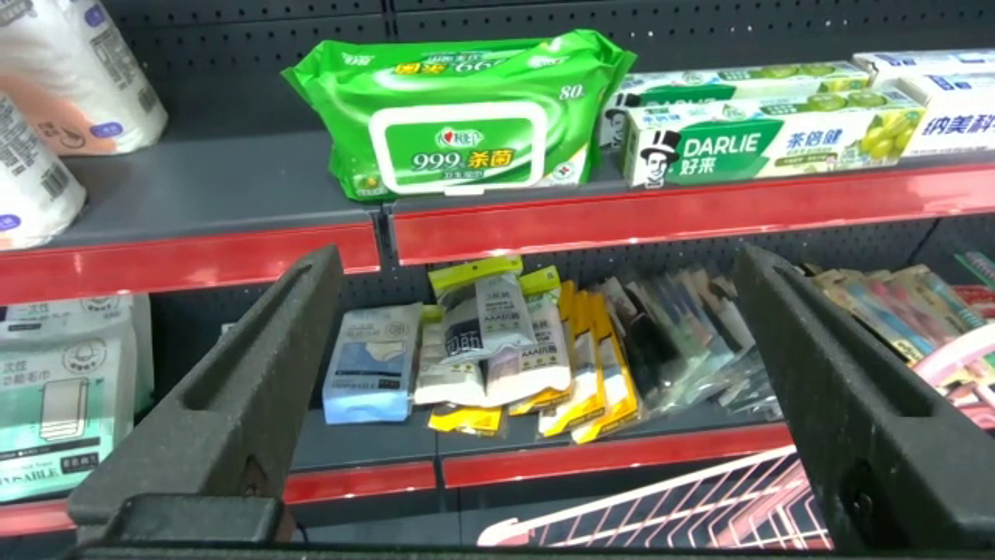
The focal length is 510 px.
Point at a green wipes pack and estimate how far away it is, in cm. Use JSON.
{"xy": [457, 117], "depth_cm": 33.5}
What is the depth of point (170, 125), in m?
0.493
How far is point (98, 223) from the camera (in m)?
0.393
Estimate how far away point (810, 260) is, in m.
0.938
